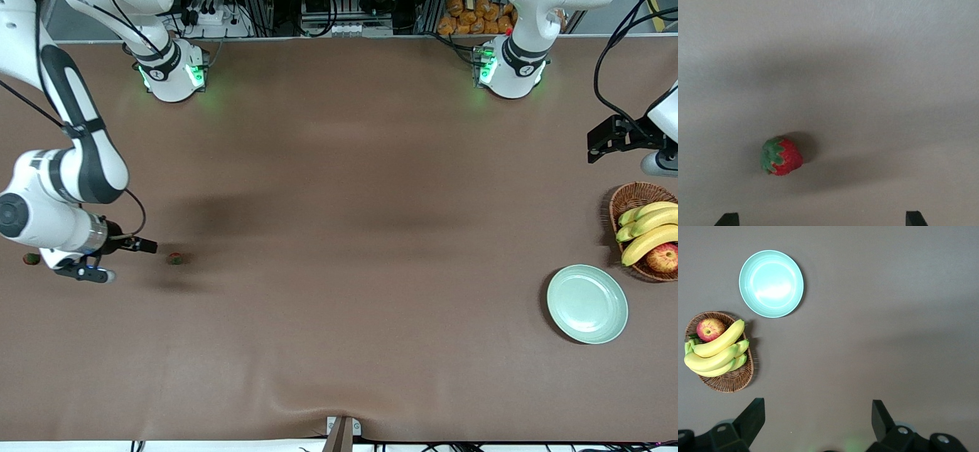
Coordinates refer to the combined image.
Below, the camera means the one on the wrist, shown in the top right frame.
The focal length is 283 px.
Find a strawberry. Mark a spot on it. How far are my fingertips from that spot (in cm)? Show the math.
Where the fingertips would meet: pixel (823, 215), depth: about 16.4 cm
Strawberry: pixel (781, 155), depth: about 22.3 cm
Forward = object depth - fingertip depth = 22.3 - 16.4 = 5.9 cm
Right of the fingertips: about -3.7 cm
Down from the fingertips: about -2.6 cm
Distance = sqrt(forward^2 + right^2 + down^2) = sqrt(5.9^2 + (-3.7)^2 + (-2.6)^2) = 7.4 cm
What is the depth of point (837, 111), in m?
0.238
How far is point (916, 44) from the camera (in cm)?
21.9
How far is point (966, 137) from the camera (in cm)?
24.0
